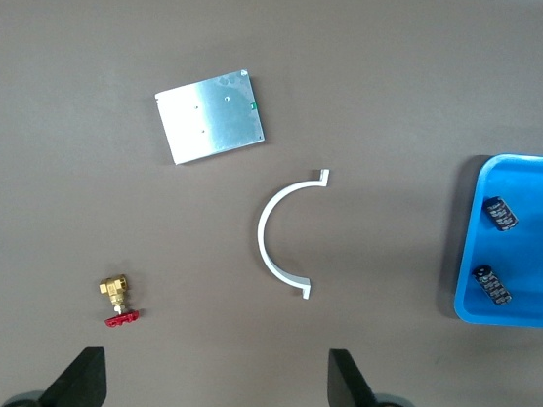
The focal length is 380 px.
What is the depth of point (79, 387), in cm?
12.7
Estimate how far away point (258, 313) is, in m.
0.615
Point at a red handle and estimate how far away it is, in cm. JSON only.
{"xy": [123, 319], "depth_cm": 58.1}
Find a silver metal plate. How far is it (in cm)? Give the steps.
Pixel: (212, 130)
Opposite edges: (164, 130), (256, 104)
Size in the image = √((256 - 164)² + (130 - 104)²) = 96 px
Real size ≈ 13.2 cm
Distance from the camera = focal length · real size / size in the image = 380 · 13.2 / 96 = 52.2 cm
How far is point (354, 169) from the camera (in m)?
0.572
